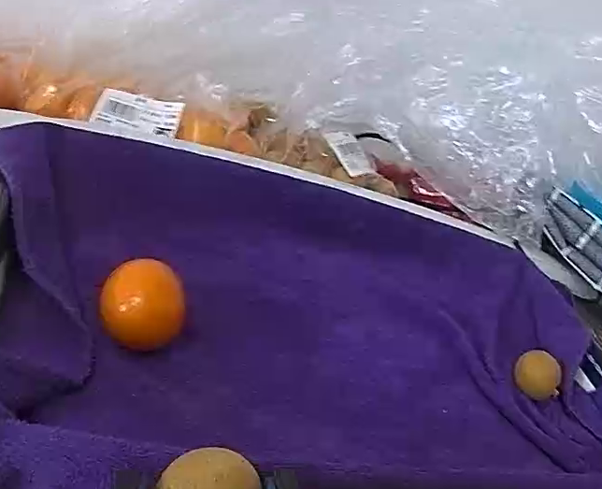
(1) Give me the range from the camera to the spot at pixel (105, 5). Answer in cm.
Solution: Looks like 38.2 centimetres.
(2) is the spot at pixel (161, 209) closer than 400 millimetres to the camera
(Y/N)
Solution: Y
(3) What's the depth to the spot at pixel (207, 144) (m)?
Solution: Close to 0.363 metres.
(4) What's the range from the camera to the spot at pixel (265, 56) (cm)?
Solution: Roughly 42.9 centimetres.
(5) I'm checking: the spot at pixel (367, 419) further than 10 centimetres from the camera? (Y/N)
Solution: Y
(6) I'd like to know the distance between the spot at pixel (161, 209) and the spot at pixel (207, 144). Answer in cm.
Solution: approx 8.8 centimetres
